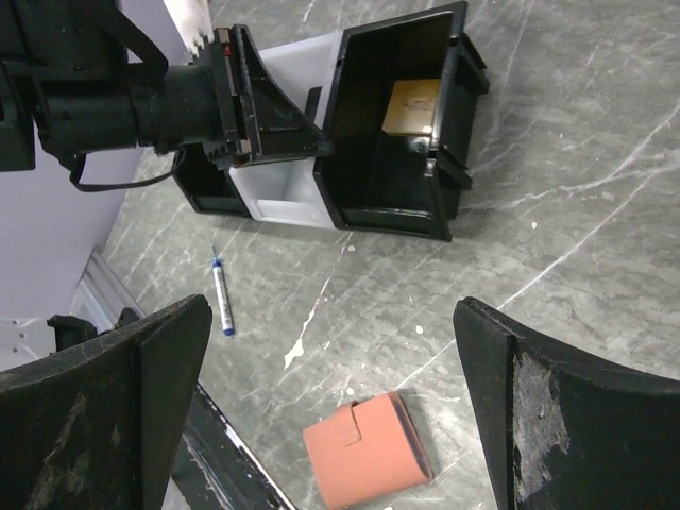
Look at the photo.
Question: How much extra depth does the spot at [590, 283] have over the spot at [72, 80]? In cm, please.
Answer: 5 cm

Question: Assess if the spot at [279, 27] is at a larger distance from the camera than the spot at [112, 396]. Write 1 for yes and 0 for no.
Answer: 1

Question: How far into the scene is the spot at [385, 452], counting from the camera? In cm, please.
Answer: 35 cm

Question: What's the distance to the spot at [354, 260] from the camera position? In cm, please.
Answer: 43 cm

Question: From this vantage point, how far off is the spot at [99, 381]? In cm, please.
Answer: 8 cm

